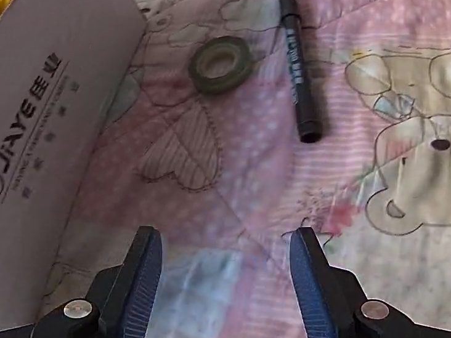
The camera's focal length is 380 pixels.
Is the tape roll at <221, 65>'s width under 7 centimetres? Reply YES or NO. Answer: YES
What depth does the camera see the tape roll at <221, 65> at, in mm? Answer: approximately 276 millimetres
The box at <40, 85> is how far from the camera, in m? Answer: approximately 0.231 metres
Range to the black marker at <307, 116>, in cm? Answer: approximately 22.4 centimetres
